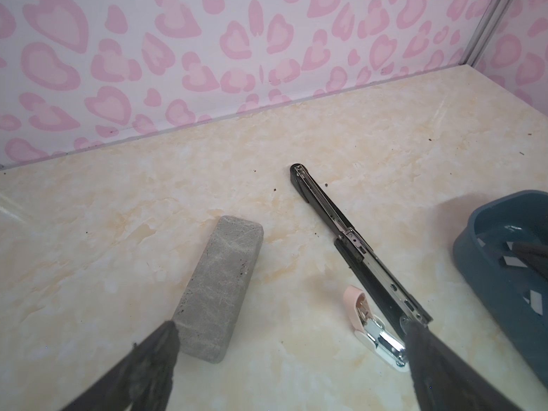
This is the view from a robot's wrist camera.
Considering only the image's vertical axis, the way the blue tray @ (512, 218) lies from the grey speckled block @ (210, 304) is up.
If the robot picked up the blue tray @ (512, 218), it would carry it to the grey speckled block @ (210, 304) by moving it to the left in the frame.
